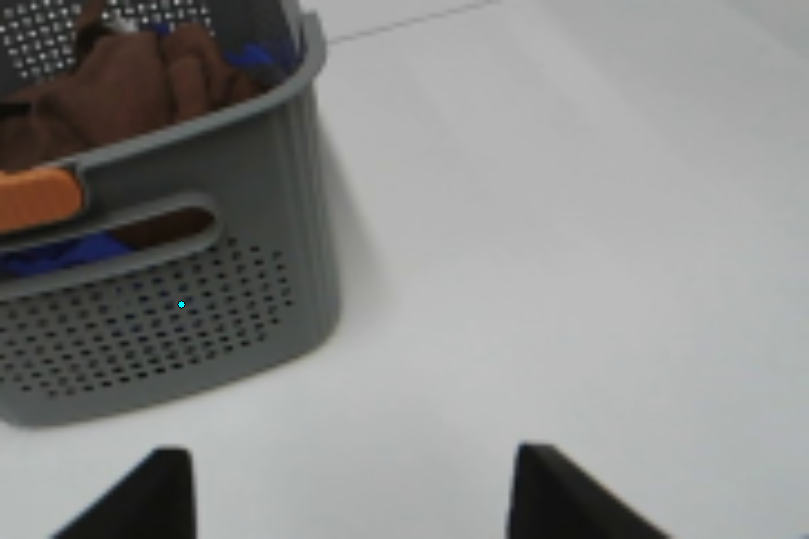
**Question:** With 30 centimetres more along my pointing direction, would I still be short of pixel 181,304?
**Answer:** no

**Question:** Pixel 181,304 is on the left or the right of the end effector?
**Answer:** left

